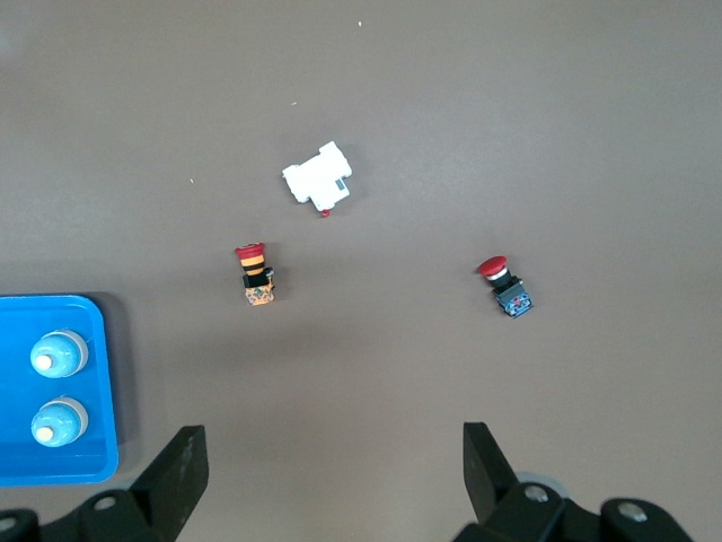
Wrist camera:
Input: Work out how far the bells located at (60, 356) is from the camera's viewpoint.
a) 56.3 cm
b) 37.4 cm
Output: a)
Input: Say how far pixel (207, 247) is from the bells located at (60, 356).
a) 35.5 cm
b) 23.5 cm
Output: b)
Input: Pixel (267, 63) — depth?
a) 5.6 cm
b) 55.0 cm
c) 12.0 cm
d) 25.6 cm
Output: b)
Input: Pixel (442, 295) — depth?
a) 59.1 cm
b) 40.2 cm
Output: a)
